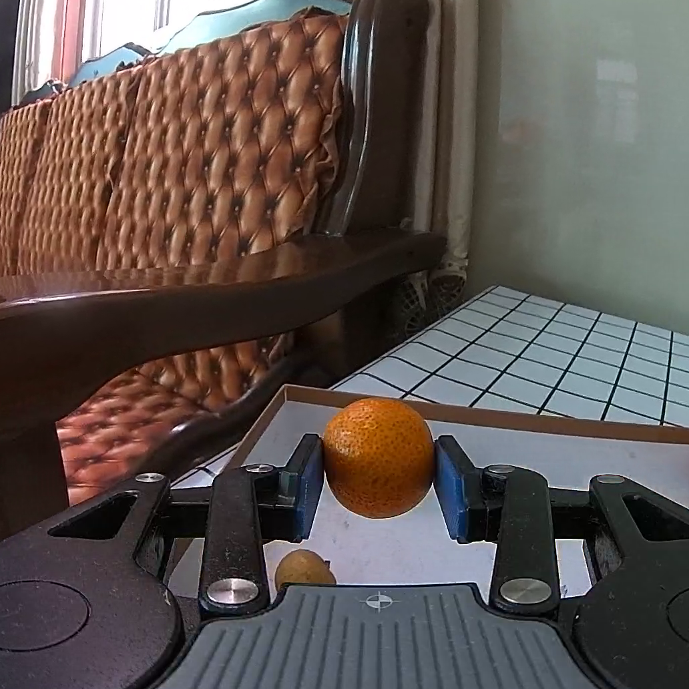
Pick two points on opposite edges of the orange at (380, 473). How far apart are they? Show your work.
Actual size ≈ 3.5 cm
Endpoints: (374, 398), (384, 517)
Size in pixels = √((384 − 374)² + (517 − 398)²) = 119 px
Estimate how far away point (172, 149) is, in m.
0.669
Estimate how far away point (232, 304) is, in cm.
34.8
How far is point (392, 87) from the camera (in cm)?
54.7
